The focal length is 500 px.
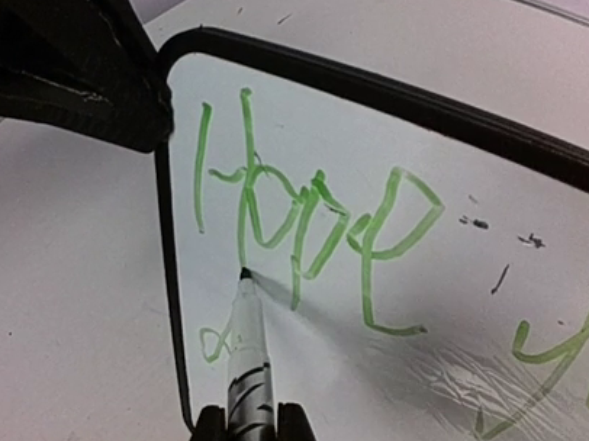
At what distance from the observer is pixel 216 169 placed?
138 mm

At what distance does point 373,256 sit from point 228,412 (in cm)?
5.0

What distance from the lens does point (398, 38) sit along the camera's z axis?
1.596 feet

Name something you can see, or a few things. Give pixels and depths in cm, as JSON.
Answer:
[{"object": "whiteboard", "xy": [454, 301], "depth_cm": 11.2}, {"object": "marker", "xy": [251, 359], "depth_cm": 11.4}]

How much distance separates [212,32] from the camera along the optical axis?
11.6cm

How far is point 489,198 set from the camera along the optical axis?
0.311 feet

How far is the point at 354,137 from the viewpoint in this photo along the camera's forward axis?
0.350ft

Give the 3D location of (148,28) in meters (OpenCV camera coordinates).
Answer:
(-0.177, -0.234, 0.561)

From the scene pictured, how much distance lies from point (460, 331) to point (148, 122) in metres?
0.100

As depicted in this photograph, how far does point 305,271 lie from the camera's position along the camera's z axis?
136 millimetres

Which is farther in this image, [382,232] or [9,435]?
[9,435]

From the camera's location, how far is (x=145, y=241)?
0.357 m

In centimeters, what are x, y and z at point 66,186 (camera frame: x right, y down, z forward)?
(-19.7, -2.7, 40.1)

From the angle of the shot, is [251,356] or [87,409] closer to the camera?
[251,356]

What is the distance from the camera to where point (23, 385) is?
28.9cm

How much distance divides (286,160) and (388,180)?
2.7cm

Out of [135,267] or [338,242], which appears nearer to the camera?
[338,242]

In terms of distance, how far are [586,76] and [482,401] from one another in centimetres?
42.5
